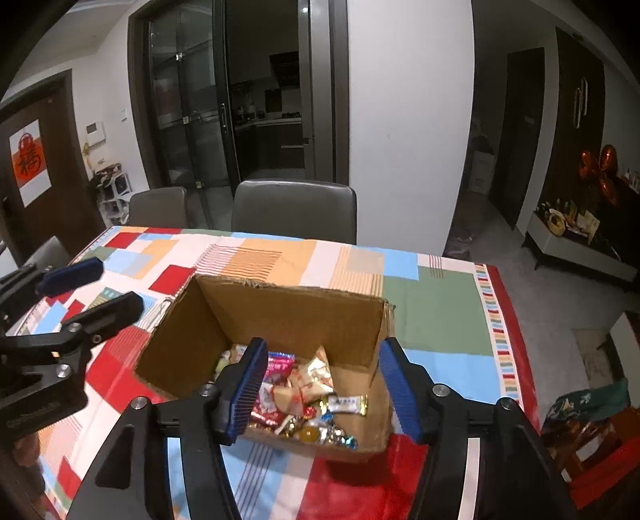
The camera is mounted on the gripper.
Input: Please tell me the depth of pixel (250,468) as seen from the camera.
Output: ~8.9 in
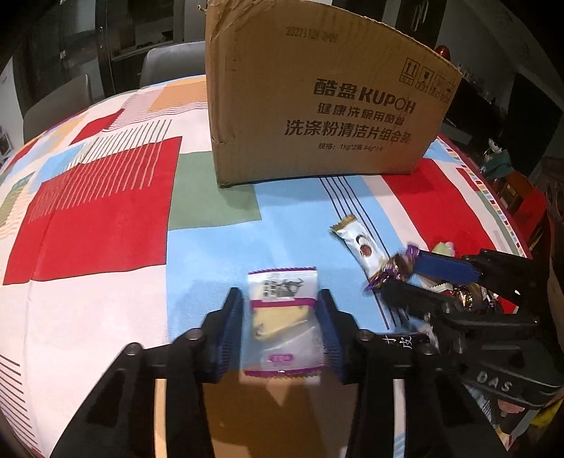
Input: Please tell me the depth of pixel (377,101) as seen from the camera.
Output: ~5.2 in
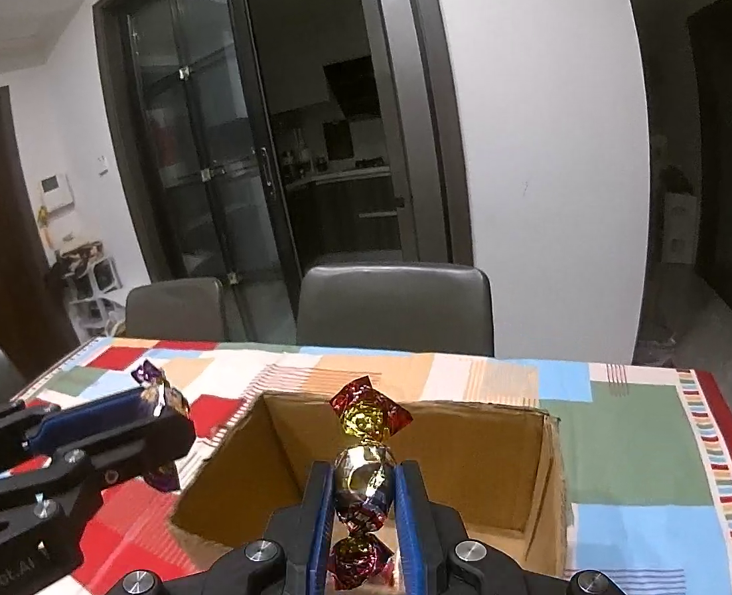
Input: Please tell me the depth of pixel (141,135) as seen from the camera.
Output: ~65.8 in
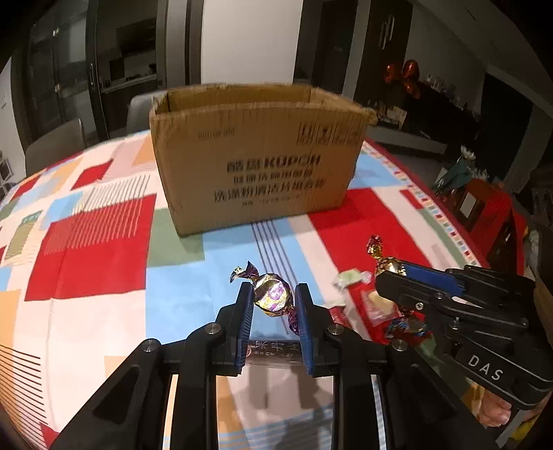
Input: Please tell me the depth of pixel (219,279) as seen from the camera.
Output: ~8.4 in
